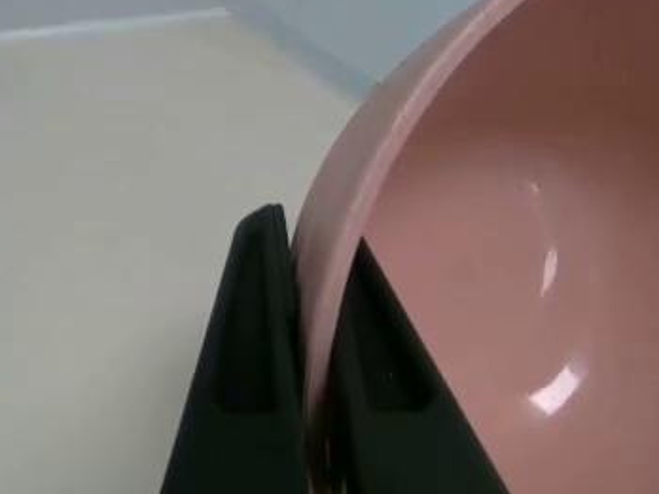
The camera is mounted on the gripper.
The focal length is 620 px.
- the point at (46, 222) compared to the point at (646, 424), nearer: the point at (646, 424)
- farther object (the point at (315, 299) | the point at (275, 152)): the point at (275, 152)
- distance from the point at (315, 299) to the point at (8, 402): 325 mm
- d(the point at (46, 222), the point at (184, 16)): 467 mm
- the point at (184, 16) camera depth: 817 mm
- Distance (the point at (345, 341), the point at (275, 152)): 581 mm
